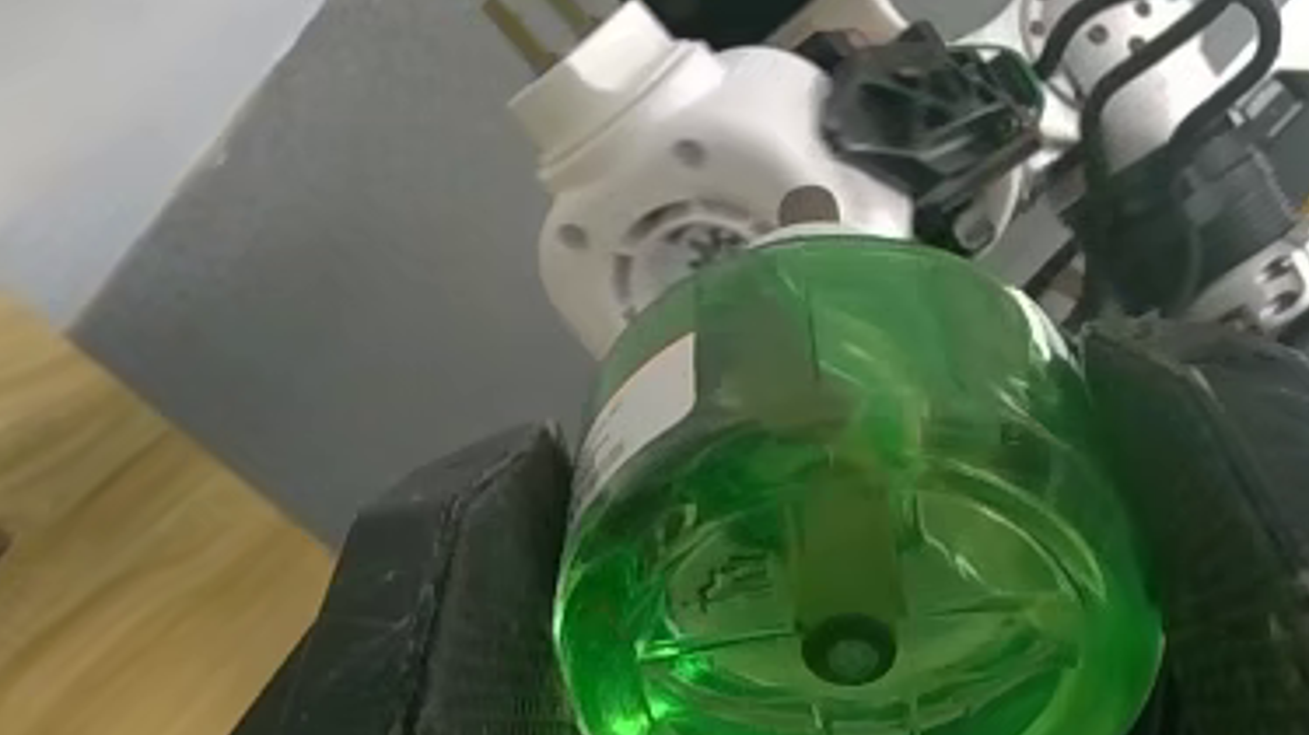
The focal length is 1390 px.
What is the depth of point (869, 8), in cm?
30.9
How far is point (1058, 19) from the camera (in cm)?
37.0
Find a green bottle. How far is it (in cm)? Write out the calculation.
Location: (855, 621)
Endpoints: (554, 634), (1100, 466)
Size in pixels = sqrt((1100 - 554)^2 + (634 - 466)^2) = 571 px
Actual size: about 4.1 cm
Depth = focal length * actual size / size in pixels = 1390 * 4.1 / 571 = 10.0 cm
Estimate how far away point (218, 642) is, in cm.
45.1
